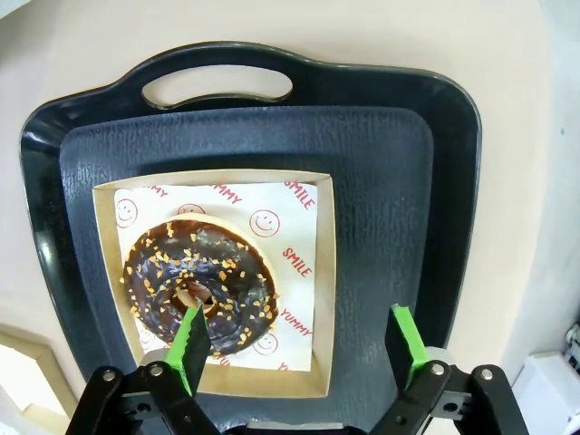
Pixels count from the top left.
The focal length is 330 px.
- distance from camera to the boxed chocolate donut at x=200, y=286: 6.6in
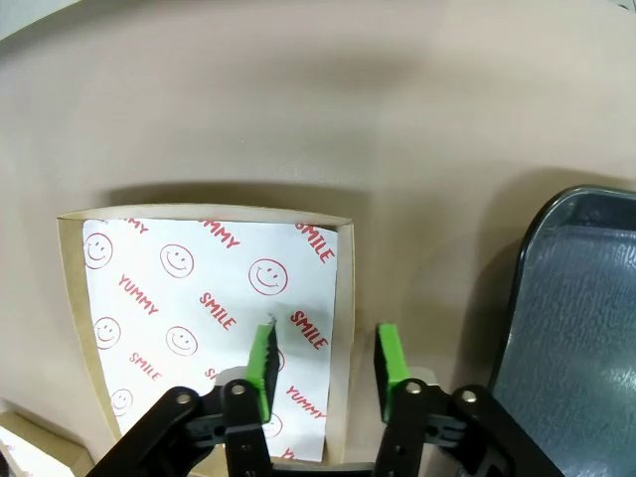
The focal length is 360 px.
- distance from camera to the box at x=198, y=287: 6.6in
